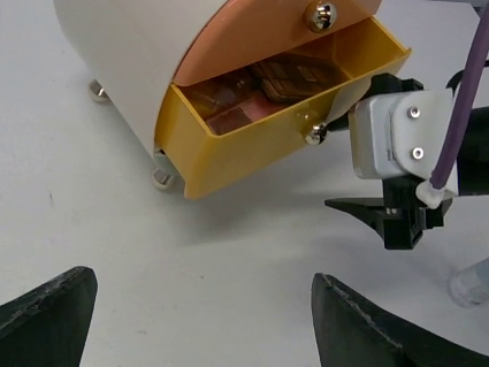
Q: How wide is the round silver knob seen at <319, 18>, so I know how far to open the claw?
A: 2.2 centimeters.
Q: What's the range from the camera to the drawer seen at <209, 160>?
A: 31.3 centimeters.
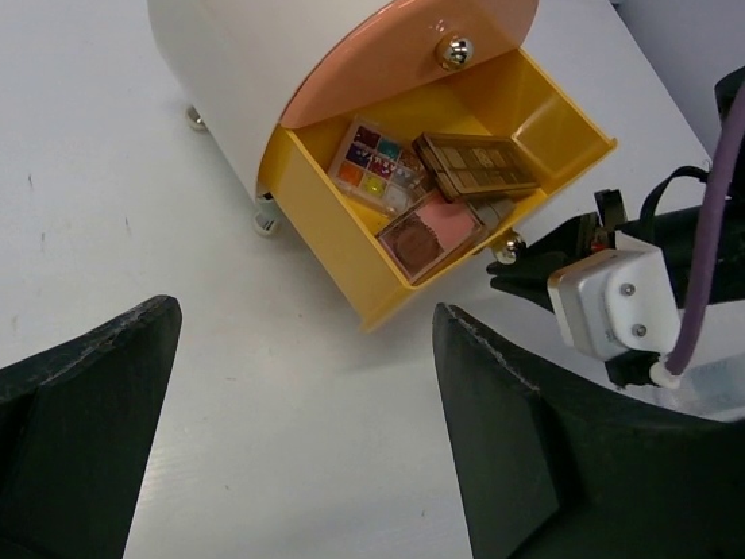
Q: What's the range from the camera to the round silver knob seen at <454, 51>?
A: 31.4 centimeters.
